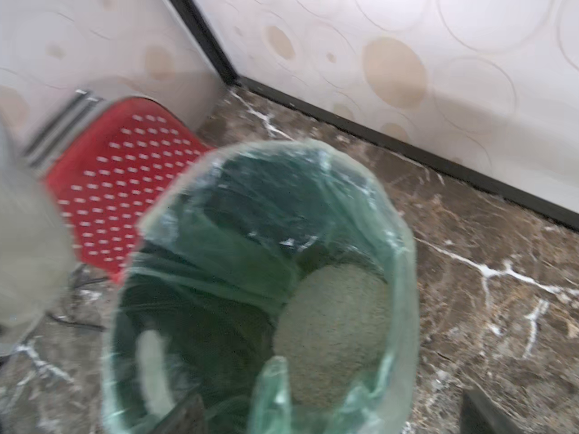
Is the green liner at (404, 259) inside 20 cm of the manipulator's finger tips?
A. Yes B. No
A

